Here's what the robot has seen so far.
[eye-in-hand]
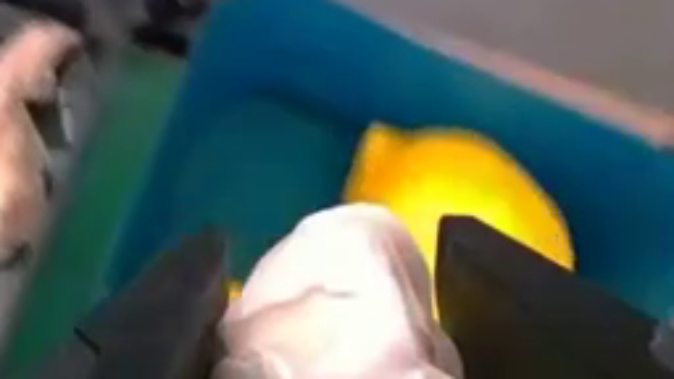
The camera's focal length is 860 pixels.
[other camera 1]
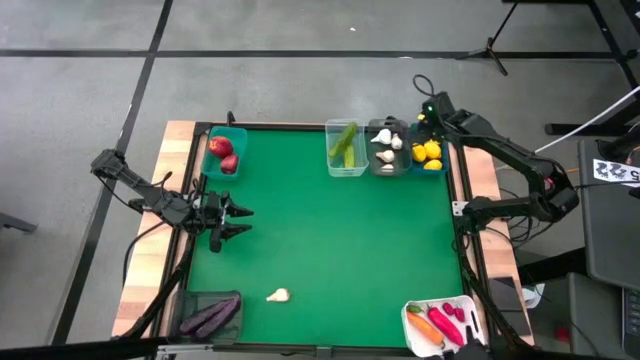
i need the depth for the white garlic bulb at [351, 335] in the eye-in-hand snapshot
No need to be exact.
8 cm
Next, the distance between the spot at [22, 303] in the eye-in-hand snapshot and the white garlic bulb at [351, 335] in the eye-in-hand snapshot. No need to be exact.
19 cm
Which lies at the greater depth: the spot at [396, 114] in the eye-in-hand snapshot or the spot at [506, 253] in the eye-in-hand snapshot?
the spot at [396, 114] in the eye-in-hand snapshot
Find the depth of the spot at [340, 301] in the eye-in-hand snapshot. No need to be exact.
9 cm
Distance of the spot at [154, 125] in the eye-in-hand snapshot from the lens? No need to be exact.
26 cm
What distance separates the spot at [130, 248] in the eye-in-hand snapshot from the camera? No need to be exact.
22 cm
